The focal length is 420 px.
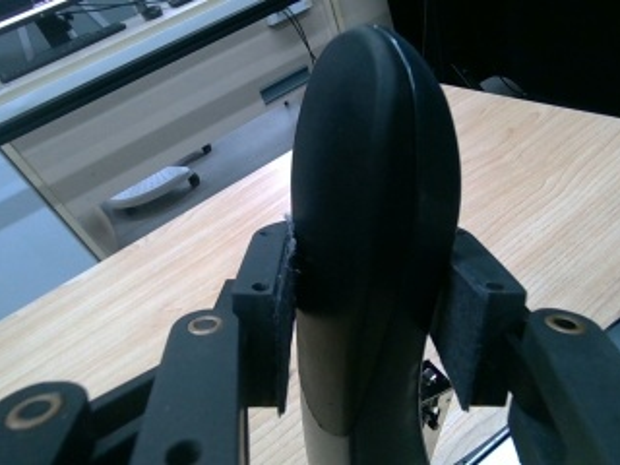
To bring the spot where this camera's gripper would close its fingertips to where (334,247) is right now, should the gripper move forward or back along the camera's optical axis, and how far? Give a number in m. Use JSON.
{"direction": "back", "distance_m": 0.027}

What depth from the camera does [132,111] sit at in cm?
139.2

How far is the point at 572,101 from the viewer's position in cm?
118.4

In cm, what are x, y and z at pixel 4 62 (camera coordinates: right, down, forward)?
(-123.3, -68.5, 170.0)

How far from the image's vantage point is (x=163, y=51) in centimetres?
107.5

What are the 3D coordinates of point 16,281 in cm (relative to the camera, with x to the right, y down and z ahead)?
(-93.9, 15.8, 134.7)

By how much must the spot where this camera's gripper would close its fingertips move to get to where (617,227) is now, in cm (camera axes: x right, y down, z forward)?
(23.7, -1.1, 22.0)

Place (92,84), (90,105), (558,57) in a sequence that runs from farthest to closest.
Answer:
(90,105) → (558,57) → (92,84)

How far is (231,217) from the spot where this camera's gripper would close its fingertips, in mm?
441

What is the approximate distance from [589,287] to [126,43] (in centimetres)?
133.3

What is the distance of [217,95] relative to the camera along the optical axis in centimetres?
152.2

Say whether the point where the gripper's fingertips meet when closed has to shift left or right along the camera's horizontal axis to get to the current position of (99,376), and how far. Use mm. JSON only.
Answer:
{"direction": "left", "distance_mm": 210}

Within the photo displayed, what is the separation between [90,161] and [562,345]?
1544 mm

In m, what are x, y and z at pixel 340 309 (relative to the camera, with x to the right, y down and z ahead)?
(0.006, 0.016, 0.086)

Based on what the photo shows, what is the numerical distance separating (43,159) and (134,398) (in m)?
1.50

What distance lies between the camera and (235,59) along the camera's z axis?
1.49m

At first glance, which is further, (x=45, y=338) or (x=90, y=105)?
(x=90, y=105)

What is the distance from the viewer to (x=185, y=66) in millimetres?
1420

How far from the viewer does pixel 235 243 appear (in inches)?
19.44

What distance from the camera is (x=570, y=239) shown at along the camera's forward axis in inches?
13.41

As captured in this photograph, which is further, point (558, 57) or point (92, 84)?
point (558, 57)

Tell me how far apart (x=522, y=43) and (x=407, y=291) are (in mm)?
1419

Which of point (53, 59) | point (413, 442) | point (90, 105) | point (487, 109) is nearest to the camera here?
point (413, 442)

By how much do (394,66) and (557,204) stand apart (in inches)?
14.39

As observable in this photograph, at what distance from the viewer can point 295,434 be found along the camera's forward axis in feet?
0.96

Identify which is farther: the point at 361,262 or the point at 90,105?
the point at 90,105

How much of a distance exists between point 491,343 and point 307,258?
0.140 feet
